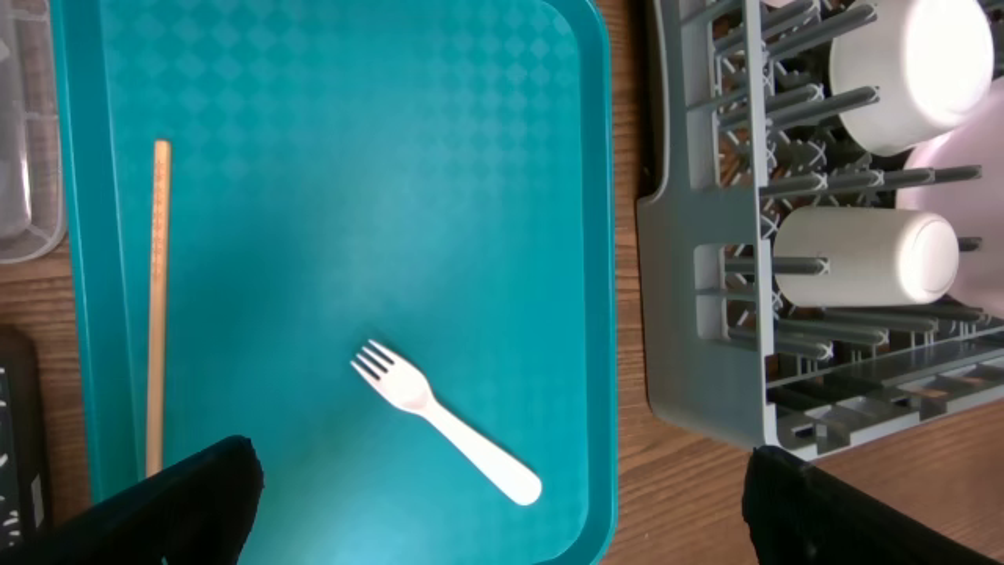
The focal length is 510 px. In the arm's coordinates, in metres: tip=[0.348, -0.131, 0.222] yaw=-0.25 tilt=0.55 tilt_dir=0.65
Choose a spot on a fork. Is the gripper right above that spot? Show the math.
Fork: pixel (385, 369)
Going straight down, the gripper lands at: (366, 326)
Offset right in the image ≈ 0.011 m
Offset up in the image ≈ -0.025 m
Image right, in the arm's axes = (cos(yaw), sin(yaw)) = (cos(-0.25), sin(-0.25)) = (0.969, -0.247)
Image up, in the arm's axes = (-sin(yaw), cos(yaw)) = (0.247, 0.969)
Move = offset right · image right + offset up · image up = 0.011 · (0.969, -0.247) + (-0.025) · (0.247, 0.969) = (0.004, -0.027) m
Target = tip + move = (0.348, -0.131) + (0.004, -0.027) = (0.352, -0.158) m
Length of the move = √(0.004² + (-0.027)²) = 0.027 m
Lined up (within 0.02 m)? 0.027 ≥ 0.02, so no
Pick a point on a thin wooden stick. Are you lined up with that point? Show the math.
Thin wooden stick: pixel (162, 148)
Going straight down, the gripper lands at: (366, 326)
Offset right in the image ≈ -0.105 m
Offset up in the image ≈ 0.097 m
Image right, in the arm's axes = (cos(yaw), sin(yaw)) = (cos(-0.25), sin(-0.25)) = (0.969, -0.247)
Image up, in the arm's axes = (-sin(yaw), cos(yaw)) = (0.247, 0.969)
Move = offset right · image right + offset up · image up = -0.105 · (0.969, -0.247) + 0.097 · (0.247, 0.969) = (-0.078, 0.120) m
Target = tip + move = (0.348, -0.131) + (-0.078, 0.120) = (0.270, -0.011) m
Length of the move = √((-0.078)² + 0.120²) = 0.143 m
Lined up (within 0.02 m)? 0.143 ≥ 0.02, so no
